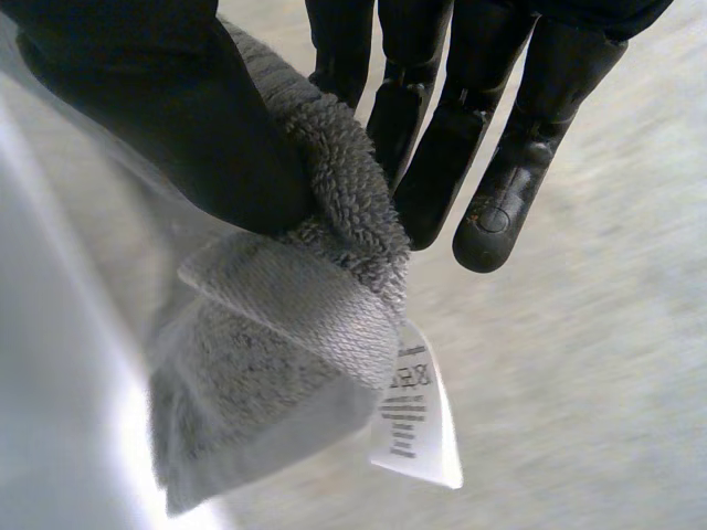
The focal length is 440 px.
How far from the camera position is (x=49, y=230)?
1.936 ft

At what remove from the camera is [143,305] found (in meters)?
0.566

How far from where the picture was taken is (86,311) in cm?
56.7

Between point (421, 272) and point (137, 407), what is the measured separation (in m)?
0.398

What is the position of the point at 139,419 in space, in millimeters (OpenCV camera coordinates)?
(-263, 198, 542)

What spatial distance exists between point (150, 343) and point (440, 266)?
384mm

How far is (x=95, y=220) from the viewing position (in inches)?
23.21

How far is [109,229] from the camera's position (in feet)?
1.924

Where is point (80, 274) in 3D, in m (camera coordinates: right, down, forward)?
(-0.360, 0.017, 0.578)

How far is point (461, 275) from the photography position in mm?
553

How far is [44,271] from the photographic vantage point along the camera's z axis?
55.0cm

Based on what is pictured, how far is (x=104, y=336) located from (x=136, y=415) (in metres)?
0.111

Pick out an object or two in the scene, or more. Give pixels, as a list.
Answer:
- white label (417, 426)
- towel (287, 330)

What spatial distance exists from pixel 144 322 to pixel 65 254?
0.149 meters

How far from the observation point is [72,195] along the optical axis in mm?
597
